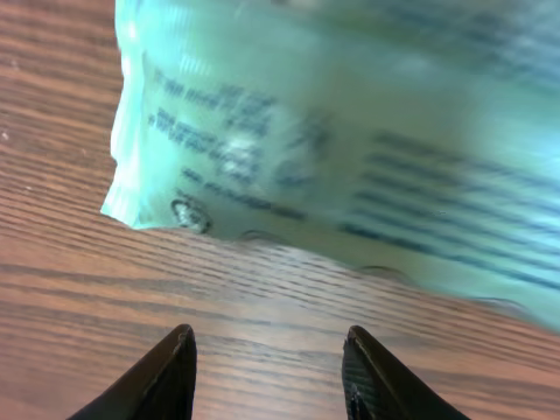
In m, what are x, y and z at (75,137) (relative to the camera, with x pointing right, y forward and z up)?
(-0.055, 0.099, 0.020)

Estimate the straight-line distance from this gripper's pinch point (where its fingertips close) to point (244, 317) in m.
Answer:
0.033

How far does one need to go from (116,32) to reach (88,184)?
45mm

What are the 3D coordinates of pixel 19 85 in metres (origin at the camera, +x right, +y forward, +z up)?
(-0.066, 0.093, 0.032)

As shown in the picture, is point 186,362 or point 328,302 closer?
point 186,362

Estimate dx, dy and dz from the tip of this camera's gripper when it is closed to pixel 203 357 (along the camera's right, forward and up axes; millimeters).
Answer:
(-26, 48, -22)

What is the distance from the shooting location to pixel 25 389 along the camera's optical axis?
7.18 inches

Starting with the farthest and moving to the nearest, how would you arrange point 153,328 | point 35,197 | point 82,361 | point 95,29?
point 82,361 > point 153,328 > point 35,197 > point 95,29

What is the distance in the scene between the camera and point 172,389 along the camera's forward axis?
0.076m

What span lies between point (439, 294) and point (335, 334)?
0.116 ft

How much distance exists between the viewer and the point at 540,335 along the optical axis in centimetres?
11.0

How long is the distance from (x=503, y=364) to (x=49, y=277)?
0.154 meters

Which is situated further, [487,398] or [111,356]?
[111,356]

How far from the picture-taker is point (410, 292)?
10.9 centimetres

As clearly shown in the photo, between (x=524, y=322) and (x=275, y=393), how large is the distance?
0.090 meters

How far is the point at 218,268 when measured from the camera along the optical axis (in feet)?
0.382

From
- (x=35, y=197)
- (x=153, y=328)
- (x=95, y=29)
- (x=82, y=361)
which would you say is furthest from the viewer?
(x=82, y=361)

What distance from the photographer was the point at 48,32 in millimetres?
84

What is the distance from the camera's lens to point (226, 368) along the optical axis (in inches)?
5.66

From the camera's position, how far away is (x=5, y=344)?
6.39 inches

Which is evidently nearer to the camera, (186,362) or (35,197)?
(186,362)

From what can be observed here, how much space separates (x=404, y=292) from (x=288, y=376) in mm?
59

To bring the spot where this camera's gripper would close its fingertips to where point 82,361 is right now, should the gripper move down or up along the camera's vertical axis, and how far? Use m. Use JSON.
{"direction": "down", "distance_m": 0.030}

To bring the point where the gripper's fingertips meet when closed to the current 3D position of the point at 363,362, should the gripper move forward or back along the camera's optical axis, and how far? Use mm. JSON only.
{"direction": "back", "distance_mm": 19}

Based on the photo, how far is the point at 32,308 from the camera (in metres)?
0.144

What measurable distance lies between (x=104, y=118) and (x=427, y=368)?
12.4 cm

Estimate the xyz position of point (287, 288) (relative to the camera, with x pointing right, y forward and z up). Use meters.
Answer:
(0.002, 0.116, -0.024)
